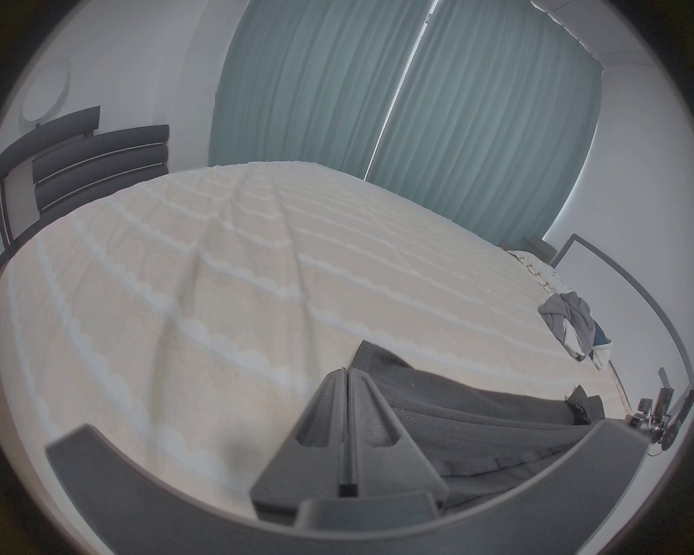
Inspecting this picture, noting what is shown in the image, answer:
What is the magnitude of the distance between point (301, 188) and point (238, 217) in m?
0.284

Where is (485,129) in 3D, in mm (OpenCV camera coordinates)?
(1011, -1071, 935)

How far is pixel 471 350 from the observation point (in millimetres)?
206

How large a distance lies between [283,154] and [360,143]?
0.642 meters

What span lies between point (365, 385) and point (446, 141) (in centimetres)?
159.9

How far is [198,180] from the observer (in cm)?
33.5

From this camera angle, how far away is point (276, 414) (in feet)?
0.326

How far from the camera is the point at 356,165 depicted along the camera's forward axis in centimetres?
130.2

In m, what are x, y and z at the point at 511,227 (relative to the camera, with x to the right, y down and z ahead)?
(1.435, -0.433, 1.269)

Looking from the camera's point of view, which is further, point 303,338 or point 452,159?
point 452,159

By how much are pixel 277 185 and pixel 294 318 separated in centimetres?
42.7

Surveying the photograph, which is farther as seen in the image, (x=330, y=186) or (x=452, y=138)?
(x=452, y=138)

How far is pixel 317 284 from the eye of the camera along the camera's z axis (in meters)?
0.210

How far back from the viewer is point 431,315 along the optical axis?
0.773 ft

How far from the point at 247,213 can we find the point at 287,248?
0.401 ft

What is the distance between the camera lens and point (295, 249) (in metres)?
0.250

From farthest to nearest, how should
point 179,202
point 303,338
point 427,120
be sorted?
point 427,120
point 179,202
point 303,338

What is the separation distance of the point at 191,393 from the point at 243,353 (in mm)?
47

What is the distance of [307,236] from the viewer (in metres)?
0.288

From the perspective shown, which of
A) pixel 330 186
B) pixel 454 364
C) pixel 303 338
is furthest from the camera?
pixel 330 186

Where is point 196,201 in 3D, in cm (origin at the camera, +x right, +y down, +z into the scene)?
(-26.9, -13.6, 26.8)

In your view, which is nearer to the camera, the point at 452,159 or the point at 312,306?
the point at 312,306

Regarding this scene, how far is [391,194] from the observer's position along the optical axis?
99.9cm
